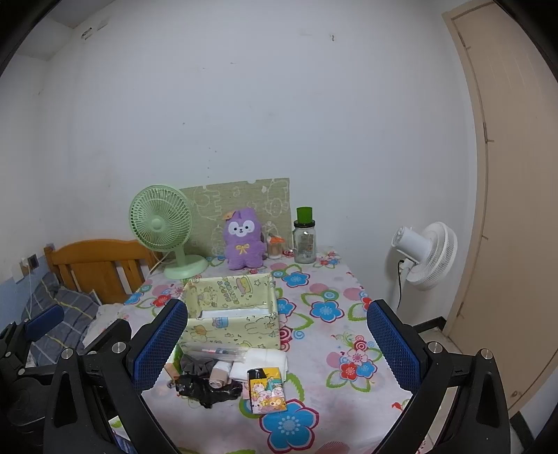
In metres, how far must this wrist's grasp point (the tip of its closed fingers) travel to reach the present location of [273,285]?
0.31

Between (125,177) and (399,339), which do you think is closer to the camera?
(399,339)

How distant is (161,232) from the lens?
577 millimetres

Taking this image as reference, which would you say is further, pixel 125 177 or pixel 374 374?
pixel 125 177

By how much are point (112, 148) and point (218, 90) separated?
20.74 inches

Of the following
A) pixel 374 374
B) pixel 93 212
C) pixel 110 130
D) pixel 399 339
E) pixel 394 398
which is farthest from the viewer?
pixel 93 212

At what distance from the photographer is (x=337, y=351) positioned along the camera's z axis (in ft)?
1.17

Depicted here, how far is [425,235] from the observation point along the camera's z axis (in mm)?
734

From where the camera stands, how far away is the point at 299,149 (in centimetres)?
74.1

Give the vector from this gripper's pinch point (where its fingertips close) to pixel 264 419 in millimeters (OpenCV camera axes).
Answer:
(-20, 229, 106)

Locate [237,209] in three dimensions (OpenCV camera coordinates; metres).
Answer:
(-0.151, -0.116, 0.804)

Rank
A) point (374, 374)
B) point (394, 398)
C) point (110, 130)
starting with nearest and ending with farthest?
point (394, 398)
point (374, 374)
point (110, 130)

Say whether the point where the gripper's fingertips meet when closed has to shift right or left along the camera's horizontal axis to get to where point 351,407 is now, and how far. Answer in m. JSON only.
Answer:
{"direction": "right", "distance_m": 0.112}

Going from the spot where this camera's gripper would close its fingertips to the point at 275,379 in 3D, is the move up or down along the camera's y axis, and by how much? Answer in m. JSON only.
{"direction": "down", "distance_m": 0.171}

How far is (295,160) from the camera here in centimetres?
75.4

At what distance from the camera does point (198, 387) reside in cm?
25.6

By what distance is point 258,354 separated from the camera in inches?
13.03

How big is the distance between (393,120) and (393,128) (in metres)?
0.04

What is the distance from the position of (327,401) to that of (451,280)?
1.24 metres

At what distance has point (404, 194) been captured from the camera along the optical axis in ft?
2.67

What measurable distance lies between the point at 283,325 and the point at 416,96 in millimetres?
1064

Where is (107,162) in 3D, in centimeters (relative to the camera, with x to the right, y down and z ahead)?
(-74.8, -33.8, 68.4)

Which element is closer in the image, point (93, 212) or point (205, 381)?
point (205, 381)

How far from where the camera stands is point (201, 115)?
0.67m

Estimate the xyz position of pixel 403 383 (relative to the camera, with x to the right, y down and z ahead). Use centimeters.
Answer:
(5.1, 5.9, 6.2)

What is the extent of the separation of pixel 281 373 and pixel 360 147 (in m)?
0.79

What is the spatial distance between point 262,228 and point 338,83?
660 millimetres
